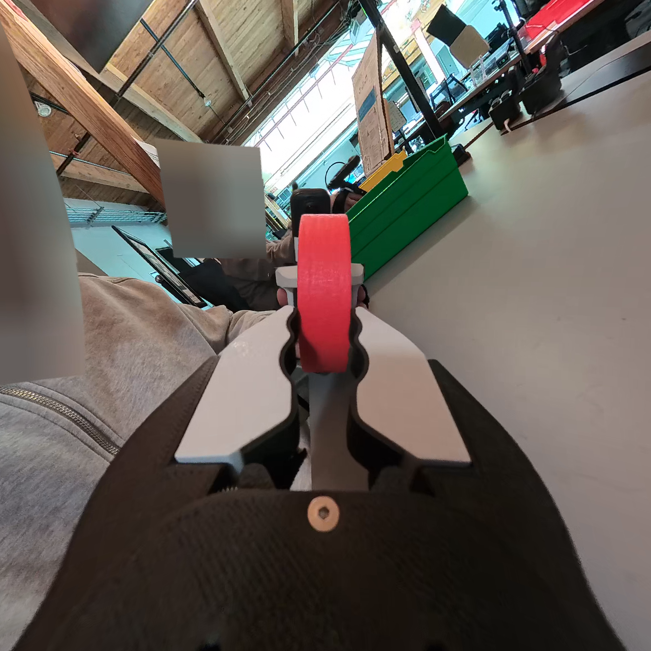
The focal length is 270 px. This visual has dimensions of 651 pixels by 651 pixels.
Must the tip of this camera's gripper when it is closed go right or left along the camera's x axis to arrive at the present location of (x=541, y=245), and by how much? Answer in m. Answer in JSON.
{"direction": "right", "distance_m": 0.192}

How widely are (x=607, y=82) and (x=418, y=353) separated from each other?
0.619 metres

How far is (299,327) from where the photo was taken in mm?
131

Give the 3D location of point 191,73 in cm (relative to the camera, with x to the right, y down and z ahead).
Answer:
(-193.5, -363.2, 393.0)

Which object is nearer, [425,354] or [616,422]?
[616,422]

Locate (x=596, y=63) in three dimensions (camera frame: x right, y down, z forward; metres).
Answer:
(0.504, -0.486, 0.507)

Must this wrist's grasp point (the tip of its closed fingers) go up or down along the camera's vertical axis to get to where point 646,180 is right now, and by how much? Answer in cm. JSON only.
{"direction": "up", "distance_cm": 10.7}

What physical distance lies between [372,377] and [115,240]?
5562 mm

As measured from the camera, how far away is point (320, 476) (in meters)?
0.222

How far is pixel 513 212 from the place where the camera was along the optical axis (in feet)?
1.039

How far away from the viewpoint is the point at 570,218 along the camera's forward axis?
0.794 feet

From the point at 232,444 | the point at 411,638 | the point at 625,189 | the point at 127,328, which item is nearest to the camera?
the point at 411,638

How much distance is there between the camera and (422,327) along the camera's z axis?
27.7cm

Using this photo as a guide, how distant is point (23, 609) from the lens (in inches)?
5.77

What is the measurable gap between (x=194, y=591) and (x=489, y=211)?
44.4 centimetres

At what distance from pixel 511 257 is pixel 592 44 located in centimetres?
228.3

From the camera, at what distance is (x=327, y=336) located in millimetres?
134

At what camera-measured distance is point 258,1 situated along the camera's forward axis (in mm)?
3798

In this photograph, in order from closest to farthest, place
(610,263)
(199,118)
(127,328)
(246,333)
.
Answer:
(246,333), (610,263), (127,328), (199,118)

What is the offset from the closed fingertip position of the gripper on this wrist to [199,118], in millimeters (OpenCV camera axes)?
(-2271, -3732, 4779)

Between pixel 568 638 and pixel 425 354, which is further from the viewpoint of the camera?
pixel 425 354

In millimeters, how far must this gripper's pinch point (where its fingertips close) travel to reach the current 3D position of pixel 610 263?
197

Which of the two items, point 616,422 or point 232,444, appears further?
point 616,422

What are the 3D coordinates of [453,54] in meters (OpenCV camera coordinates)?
(1.029, -2.182, 2.196)

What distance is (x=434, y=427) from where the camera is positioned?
0.236ft

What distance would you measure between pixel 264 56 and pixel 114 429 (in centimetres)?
684.4

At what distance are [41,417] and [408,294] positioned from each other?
0.370 m
